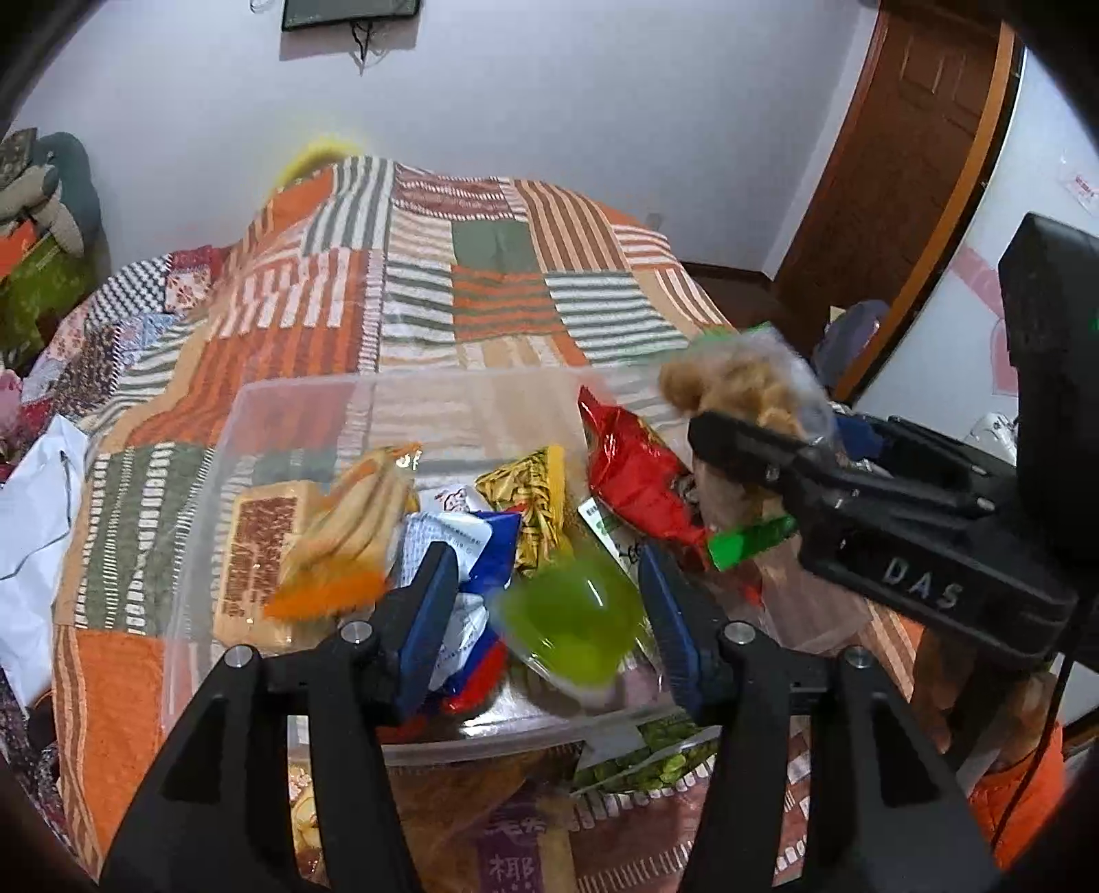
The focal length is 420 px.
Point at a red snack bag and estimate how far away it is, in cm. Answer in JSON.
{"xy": [639, 479], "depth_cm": 17.4}
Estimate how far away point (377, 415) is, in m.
0.188
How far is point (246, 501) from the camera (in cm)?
14.2
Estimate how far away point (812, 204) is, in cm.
155.7
